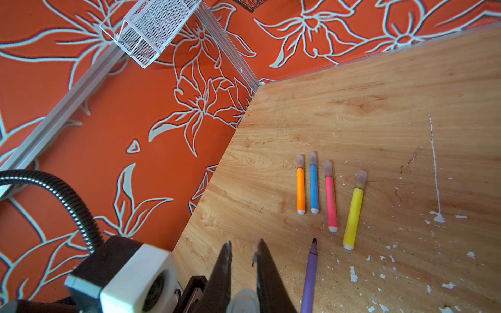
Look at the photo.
Seen from the wrist camera, the purple pen @ (308, 278) sits off the gripper axis vertically, at 22.4 centimetres down.
The distance separating the orange pen @ (301, 210) from the fingertips is 29.7 centimetres.
I need to move sideways to line up with the purple pen @ (308, 278), and the move is 11.0 centimetres to the right.
Seen from the wrist camera, the blue pen @ (314, 176) is offset from the fingertips by 15.4 centimetres to the right.
Along the gripper's pointing direction, the blue pen @ (314, 176) lies ahead of the fingertips by 25.4 centimetres.
The gripper's remaining advance to be level with the purple pen @ (308, 278) is 11.0 centimetres.
